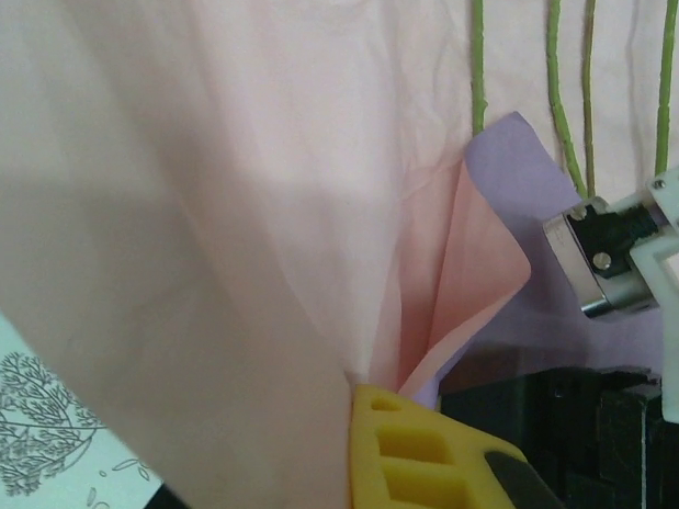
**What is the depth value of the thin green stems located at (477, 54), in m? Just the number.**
0.223

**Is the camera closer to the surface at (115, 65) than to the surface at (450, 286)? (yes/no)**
Yes

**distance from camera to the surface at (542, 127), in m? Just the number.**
0.232

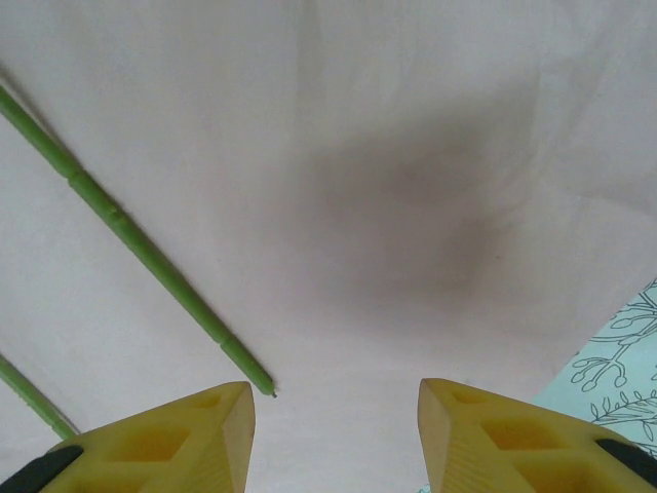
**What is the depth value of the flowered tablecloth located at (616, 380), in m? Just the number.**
0.131

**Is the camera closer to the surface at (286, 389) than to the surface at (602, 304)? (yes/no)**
No

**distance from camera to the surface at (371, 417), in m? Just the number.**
0.160

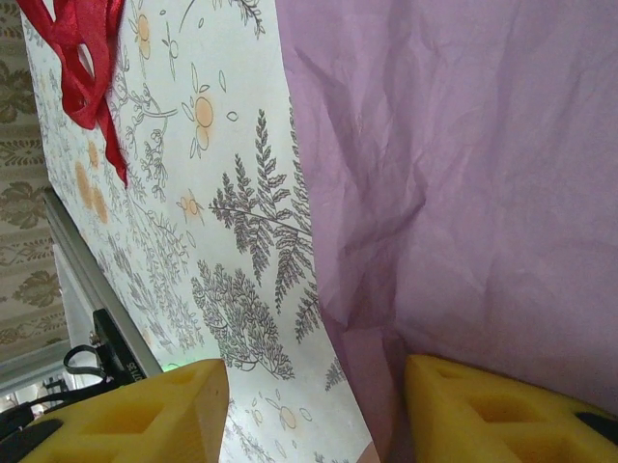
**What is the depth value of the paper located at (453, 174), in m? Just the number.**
0.073

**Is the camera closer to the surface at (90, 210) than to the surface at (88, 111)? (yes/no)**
No

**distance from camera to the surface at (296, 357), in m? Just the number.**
0.133

